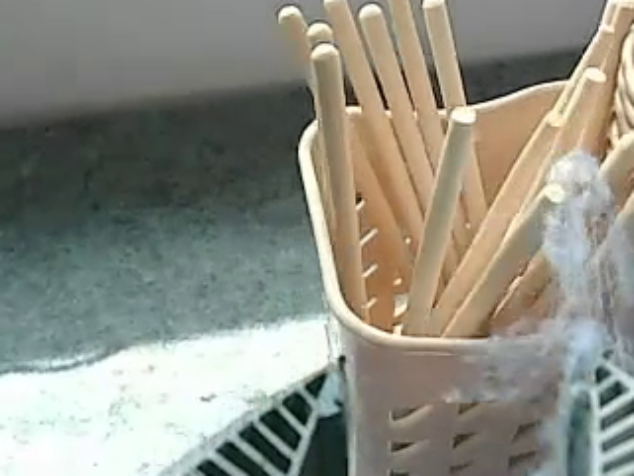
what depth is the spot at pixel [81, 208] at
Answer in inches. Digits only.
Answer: 17.4
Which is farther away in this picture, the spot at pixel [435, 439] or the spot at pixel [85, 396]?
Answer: spot at pixel [85, 396]
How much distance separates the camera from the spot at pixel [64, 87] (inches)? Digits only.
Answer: 18.5
